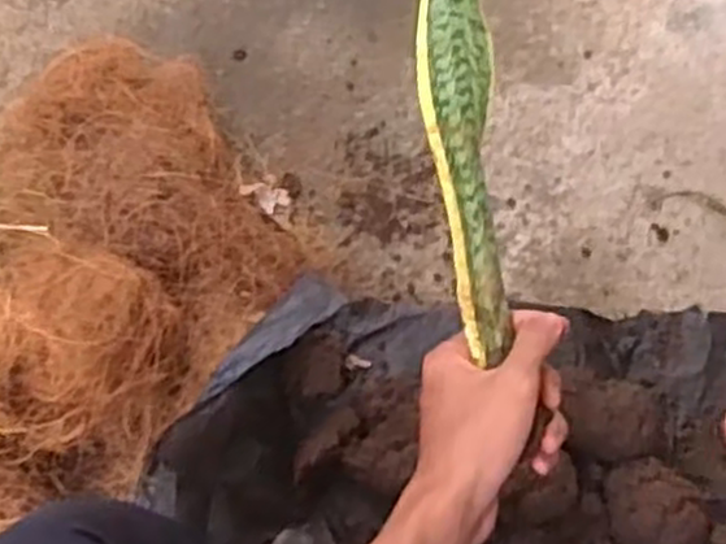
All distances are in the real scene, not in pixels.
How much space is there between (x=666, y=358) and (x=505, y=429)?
0.303 m

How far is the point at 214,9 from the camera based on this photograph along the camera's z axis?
34.92 inches

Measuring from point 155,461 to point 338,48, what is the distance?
1.348 feet

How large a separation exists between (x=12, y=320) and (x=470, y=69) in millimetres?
336

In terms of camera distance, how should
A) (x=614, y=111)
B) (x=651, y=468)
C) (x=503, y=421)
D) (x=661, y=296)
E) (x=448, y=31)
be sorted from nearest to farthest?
(x=503, y=421)
(x=448, y=31)
(x=651, y=468)
(x=661, y=296)
(x=614, y=111)

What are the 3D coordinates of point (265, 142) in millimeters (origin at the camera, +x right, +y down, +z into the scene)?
(-84, -112, 819)

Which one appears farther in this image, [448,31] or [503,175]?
[503,175]

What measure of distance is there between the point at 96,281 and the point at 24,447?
12.0 cm

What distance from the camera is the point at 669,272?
77.2 cm

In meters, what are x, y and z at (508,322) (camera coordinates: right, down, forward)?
(0.078, 0.027, 0.524)

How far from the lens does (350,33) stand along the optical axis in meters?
0.878

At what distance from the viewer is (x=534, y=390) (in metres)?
0.478

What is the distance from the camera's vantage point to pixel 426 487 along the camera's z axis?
18.52 inches

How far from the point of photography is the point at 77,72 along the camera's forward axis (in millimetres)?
793

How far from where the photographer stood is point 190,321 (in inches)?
27.58

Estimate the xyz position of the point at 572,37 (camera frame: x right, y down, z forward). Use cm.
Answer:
(19.4, -21.9, 88.5)

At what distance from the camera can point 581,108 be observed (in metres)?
0.842

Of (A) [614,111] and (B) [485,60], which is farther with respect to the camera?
(A) [614,111]

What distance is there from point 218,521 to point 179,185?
0.244 meters

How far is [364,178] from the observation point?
0.805 metres

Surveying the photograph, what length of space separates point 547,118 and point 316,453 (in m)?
0.364

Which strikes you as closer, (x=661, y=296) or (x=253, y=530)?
(x=253, y=530)

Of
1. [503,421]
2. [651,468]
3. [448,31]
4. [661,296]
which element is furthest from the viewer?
[661,296]
